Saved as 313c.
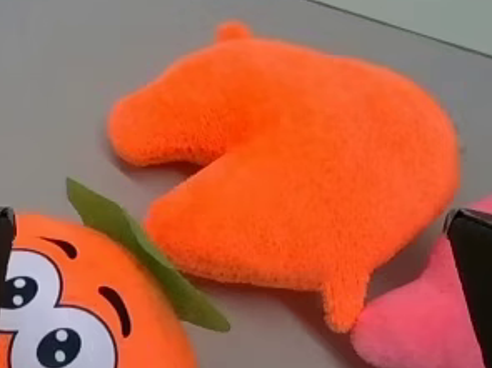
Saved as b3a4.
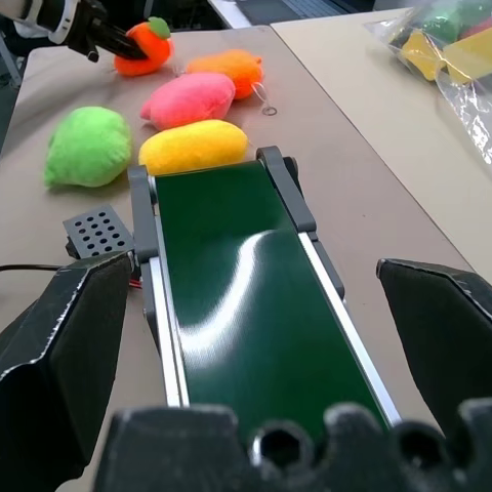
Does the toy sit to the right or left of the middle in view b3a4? left
